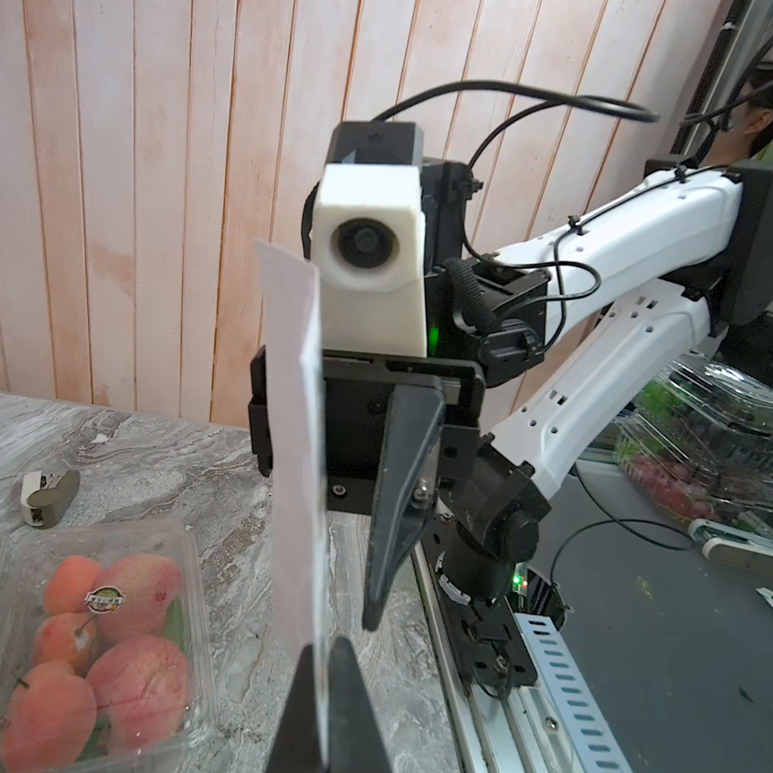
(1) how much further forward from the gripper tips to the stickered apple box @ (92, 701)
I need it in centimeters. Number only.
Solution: 9.9
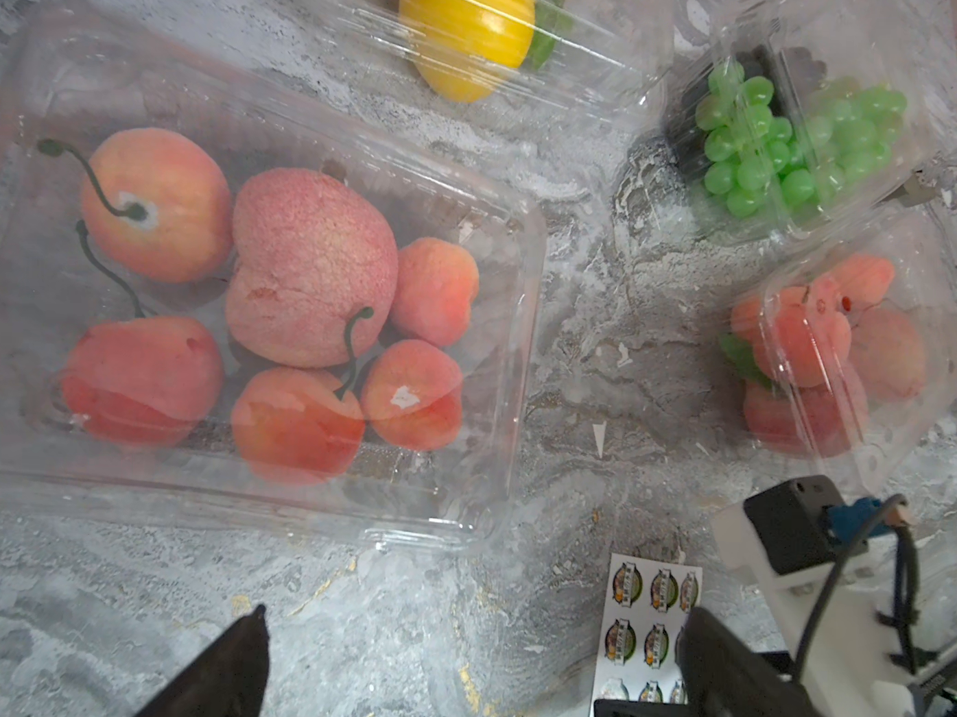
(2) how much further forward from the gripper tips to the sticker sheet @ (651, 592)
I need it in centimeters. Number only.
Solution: 12.5
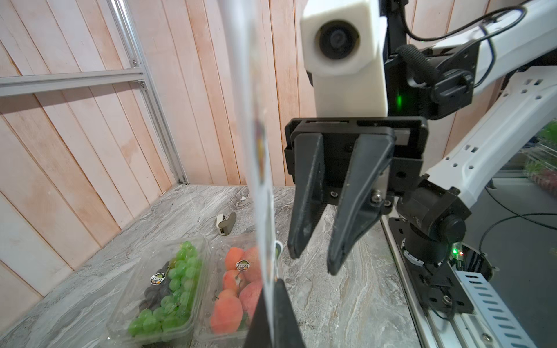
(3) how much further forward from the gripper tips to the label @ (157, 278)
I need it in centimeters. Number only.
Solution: 16.2
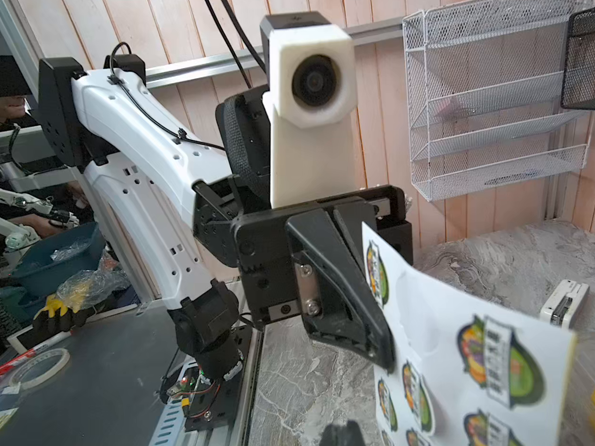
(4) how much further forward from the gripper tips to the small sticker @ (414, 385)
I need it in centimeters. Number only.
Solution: 1.3
